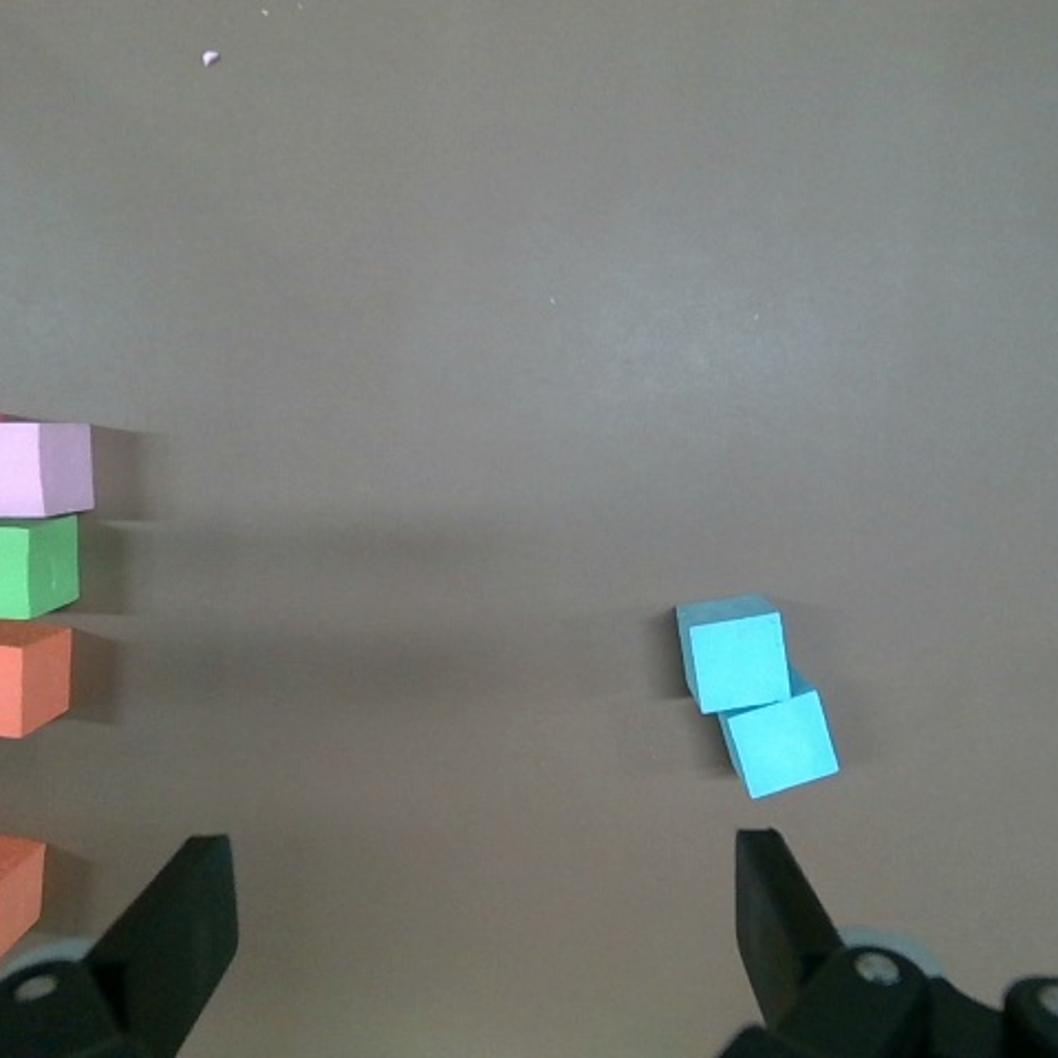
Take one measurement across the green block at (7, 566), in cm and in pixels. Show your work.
Physical size ≈ 6.2 cm
Endpoints: (5, 521), (10, 618)
Size in the image = sqrt((10 - 5)^2 + (618 - 521)^2) = 97 px
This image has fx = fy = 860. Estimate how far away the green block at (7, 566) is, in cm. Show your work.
Distance from the camera = focal length * physical size / size in the image = 860 * 6.2 / 97 = 55.0 cm
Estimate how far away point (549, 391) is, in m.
0.580
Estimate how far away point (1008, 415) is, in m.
0.581
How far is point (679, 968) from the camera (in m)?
0.637
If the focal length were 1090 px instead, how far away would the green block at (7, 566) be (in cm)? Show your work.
Distance from the camera = focal length * physical size / size in the image = 1090 * 6.2 / 97 = 69.7 cm
